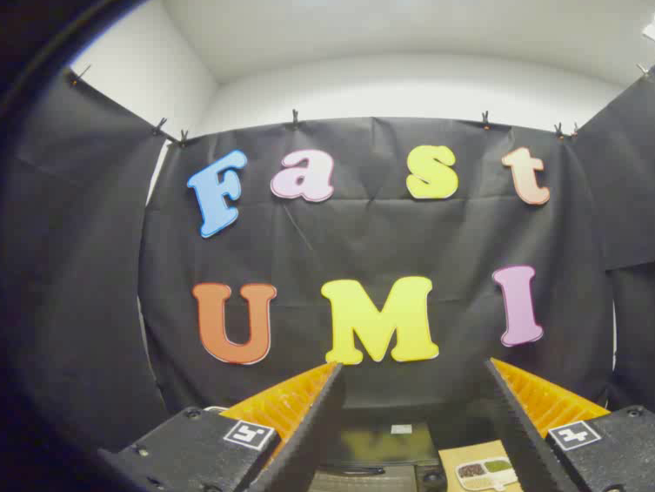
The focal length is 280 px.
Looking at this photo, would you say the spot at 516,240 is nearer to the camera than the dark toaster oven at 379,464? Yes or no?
No.

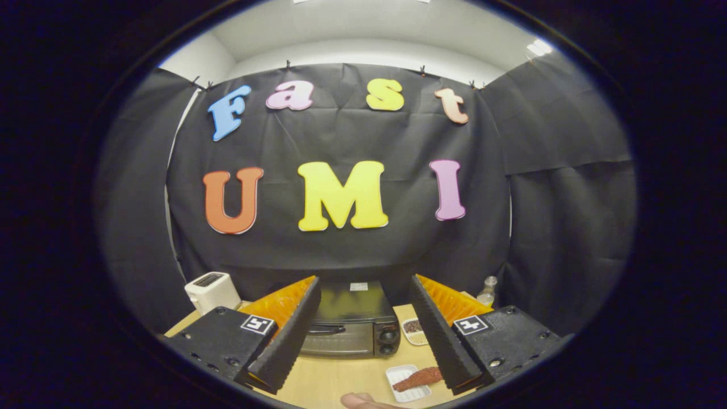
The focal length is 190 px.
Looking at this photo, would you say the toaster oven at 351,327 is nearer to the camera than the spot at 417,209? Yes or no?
Yes.

